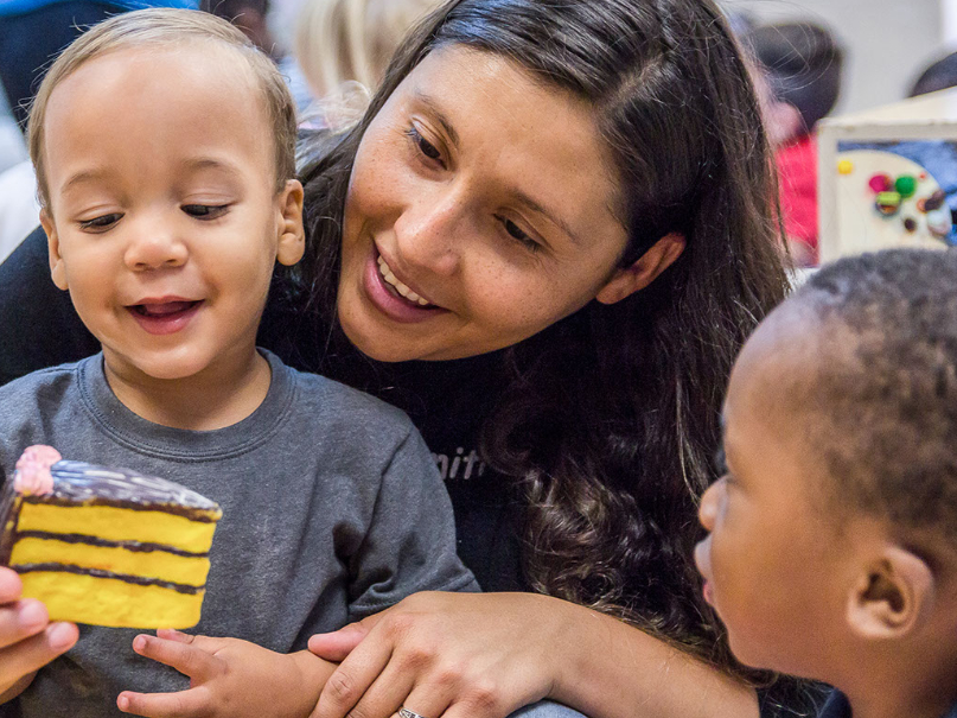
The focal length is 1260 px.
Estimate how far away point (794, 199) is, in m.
3.324
